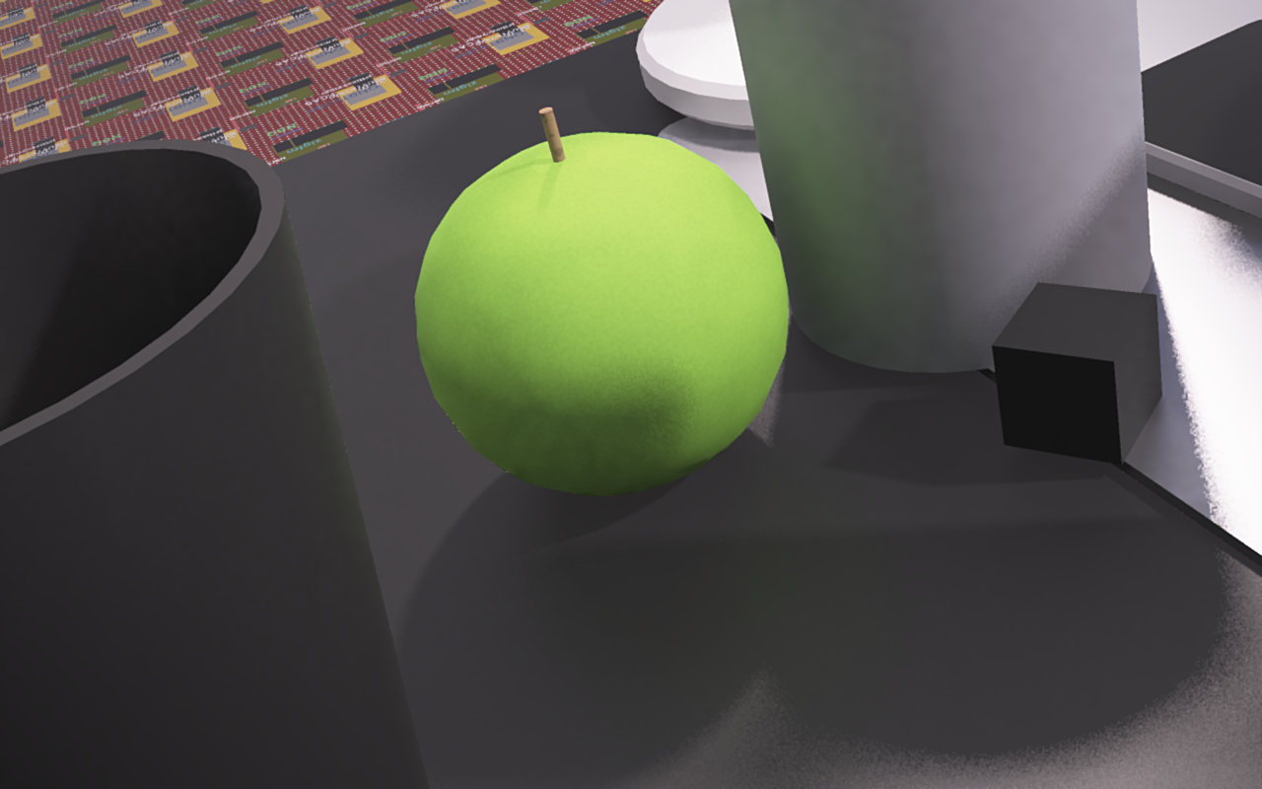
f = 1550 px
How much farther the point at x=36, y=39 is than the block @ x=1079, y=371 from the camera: 355 cm.
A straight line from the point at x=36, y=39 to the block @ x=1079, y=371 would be 397 cm long.
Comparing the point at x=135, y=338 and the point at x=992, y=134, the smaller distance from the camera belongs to the point at x=135, y=338.
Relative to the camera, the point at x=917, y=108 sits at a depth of 29 cm.
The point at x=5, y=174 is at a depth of 23 cm.
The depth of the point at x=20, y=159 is 309 cm.
